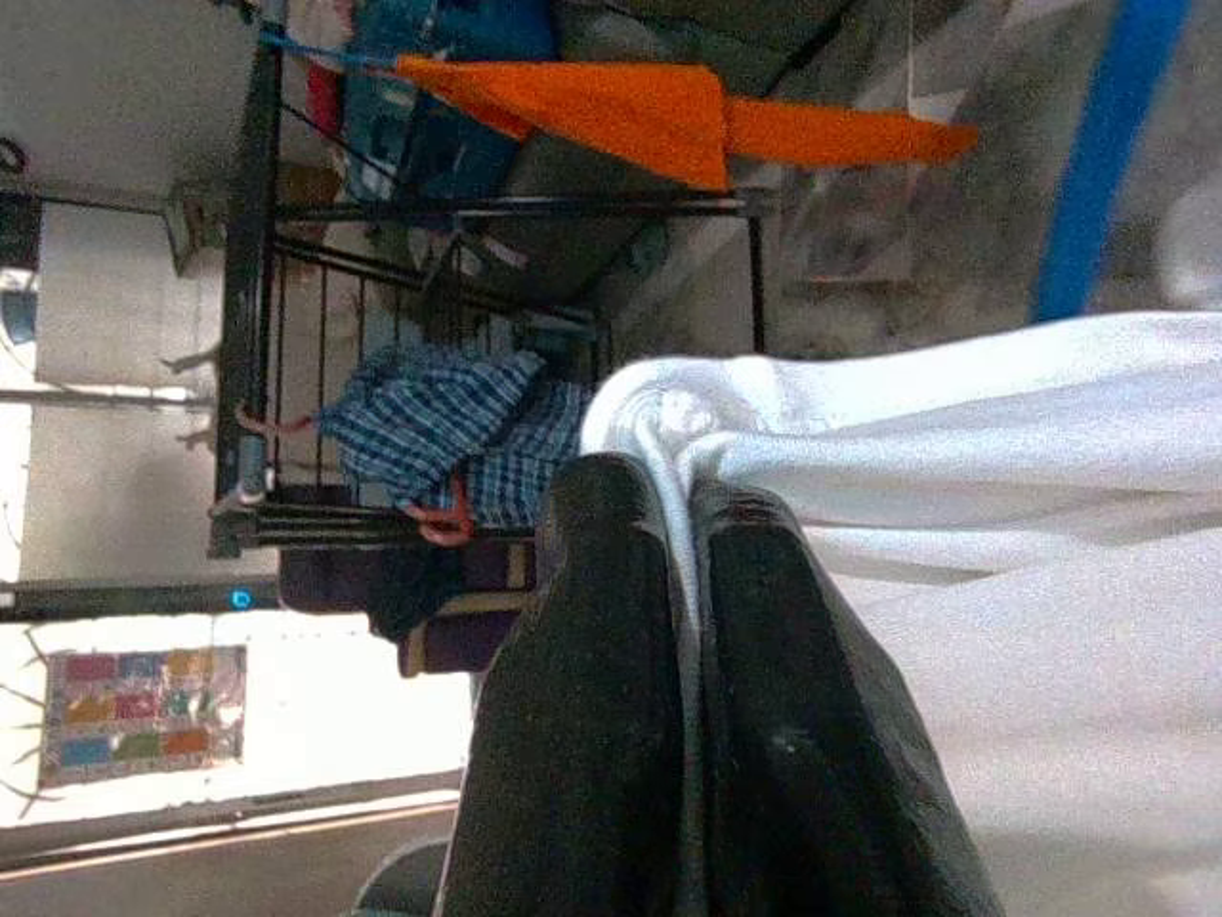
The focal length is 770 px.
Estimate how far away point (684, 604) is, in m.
0.073
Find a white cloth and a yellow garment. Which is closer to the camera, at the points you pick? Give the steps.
White cloth: pixel (1037, 457), depth ≈ 10.7 cm
Yellow garment: pixel (669, 119), depth ≈ 68.9 cm
Compare the depths: 10.7 < 68.9
Answer: white cloth
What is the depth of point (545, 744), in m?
0.057
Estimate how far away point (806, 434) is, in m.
0.108
